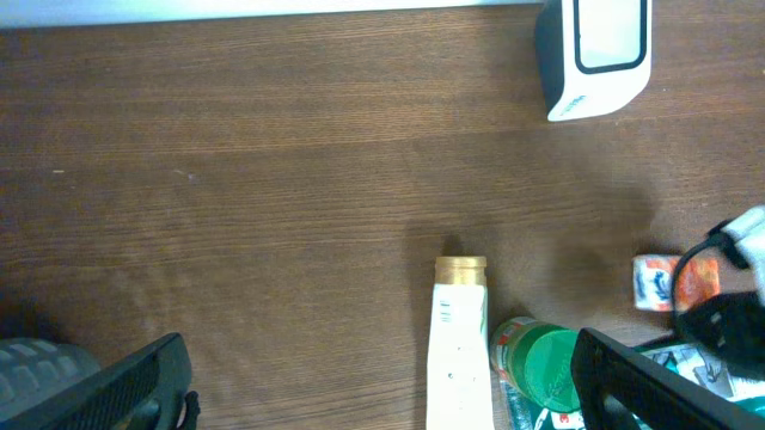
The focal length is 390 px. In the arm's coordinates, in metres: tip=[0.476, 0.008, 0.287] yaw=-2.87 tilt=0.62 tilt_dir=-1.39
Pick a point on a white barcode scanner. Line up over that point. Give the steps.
White barcode scanner: at (593, 31)
Going straight down, the gripper lands at: (362, 296)
Error right in the image ≈ 0.209 m
Error up in the image ≈ 0.246 m
Image right, in the arm's axes = (cos(yaw), sin(yaw)) = (cos(-2.87), sin(-2.87)) = (-0.963, -0.268)
Image up, in the arm's axes = (-sin(yaw), cos(yaw)) = (0.268, -0.963)
Move = error right · image right + error up · image up = 0.209 · (-0.963, -0.268) + 0.246 · (0.268, -0.963) = (-0.135, -0.293) m
Goal = tip + move = (0.476, 0.008) + (-0.135, -0.293) = (0.341, -0.285) m
Length of the move = √((-0.135)² + (-0.293)²) = 0.323 m
Lined up before moving (within 0.02 m)? 0.323 ≥ 0.02, so no
